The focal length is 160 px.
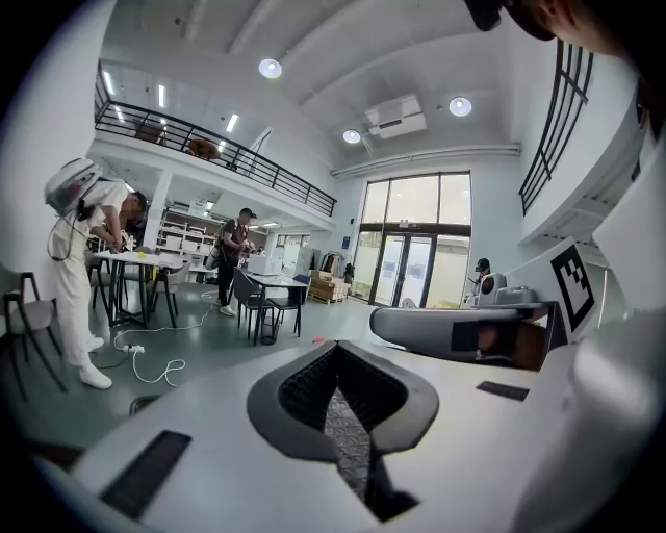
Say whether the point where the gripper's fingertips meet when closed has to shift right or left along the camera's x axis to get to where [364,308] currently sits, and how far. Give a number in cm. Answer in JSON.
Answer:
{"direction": "right", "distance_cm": 83.7}

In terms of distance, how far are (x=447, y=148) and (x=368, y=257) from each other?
3.969 m

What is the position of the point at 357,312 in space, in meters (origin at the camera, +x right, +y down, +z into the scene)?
(0.571, 1.157, 3.680)

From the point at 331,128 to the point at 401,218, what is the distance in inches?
152.88

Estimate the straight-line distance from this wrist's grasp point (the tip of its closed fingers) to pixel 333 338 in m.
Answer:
2.255

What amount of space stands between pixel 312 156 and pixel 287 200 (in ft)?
7.311

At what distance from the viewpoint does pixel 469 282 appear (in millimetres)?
2993

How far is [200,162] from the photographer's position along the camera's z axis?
2.387 metres

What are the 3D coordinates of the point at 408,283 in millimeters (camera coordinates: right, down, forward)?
(2110, 533, 4196)

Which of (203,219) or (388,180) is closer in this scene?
(203,219)

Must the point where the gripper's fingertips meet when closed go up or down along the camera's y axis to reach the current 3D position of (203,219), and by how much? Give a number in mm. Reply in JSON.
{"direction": "up", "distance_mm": 1085}

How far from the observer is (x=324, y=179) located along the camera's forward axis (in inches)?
217.09

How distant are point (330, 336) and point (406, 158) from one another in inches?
199.20

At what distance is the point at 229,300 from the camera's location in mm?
2182

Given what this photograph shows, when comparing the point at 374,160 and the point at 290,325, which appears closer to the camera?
the point at 290,325

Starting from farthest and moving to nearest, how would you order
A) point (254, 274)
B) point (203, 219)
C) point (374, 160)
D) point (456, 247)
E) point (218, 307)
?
point (374, 160) > point (456, 247) > point (203, 219) > point (218, 307) > point (254, 274)

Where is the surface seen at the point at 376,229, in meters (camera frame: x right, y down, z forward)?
(1.381, -1.153, 4.969)

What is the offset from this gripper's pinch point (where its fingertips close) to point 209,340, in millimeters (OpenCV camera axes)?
(-1321, 754, 1211)

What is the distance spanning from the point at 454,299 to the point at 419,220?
2.354m

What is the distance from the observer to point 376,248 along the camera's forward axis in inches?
194.04

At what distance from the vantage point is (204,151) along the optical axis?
8.703ft

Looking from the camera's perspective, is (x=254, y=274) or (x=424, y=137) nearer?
(x=254, y=274)

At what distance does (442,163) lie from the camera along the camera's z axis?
138.40 inches

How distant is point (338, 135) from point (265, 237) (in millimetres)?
5835

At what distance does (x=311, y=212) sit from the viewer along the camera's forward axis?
4934 millimetres

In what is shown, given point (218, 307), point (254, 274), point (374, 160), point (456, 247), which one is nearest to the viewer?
point (254, 274)

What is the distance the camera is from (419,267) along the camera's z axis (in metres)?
4.058
